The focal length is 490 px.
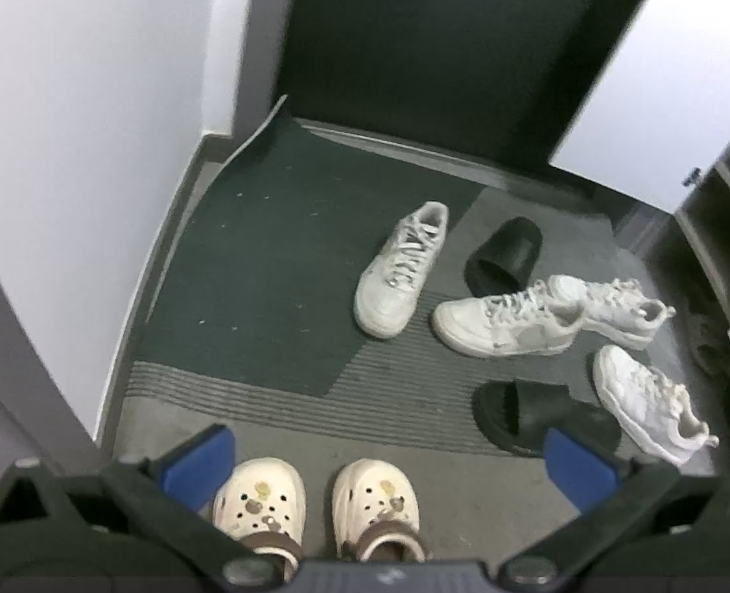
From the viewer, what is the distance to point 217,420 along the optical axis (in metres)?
0.62

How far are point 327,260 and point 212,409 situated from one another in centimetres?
34.3

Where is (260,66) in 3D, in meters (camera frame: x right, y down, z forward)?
(-0.194, -0.420, 0.798)

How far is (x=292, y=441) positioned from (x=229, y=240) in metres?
0.38

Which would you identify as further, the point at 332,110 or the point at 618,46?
the point at 332,110

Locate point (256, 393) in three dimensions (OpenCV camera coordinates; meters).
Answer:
(-0.155, 0.137, 0.667)

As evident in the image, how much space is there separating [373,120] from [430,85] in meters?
0.16

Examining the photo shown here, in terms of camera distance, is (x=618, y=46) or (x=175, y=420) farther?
(x=618, y=46)

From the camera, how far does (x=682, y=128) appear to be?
0.84 m

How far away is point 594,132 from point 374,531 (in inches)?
33.86

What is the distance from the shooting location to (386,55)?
973 mm

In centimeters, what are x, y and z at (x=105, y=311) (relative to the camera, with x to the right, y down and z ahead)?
(-31.4, 1.5, 52.4)

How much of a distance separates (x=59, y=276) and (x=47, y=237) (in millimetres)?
50

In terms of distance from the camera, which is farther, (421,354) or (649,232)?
(649,232)

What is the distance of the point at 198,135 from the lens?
2.860 ft

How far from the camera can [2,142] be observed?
0.790 ft

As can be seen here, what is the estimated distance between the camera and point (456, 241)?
97.8cm

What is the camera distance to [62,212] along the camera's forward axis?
1.198ft

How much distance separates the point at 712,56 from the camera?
69.2cm

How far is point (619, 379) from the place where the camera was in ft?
2.60

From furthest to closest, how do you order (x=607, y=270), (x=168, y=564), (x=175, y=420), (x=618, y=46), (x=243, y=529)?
(x=607, y=270) > (x=618, y=46) > (x=175, y=420) > (x=243, y=529) > (x=168, y=564)

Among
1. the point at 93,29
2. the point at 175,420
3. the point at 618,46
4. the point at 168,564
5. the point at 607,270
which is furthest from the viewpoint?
the point at 607,270

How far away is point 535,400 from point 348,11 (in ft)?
2.76
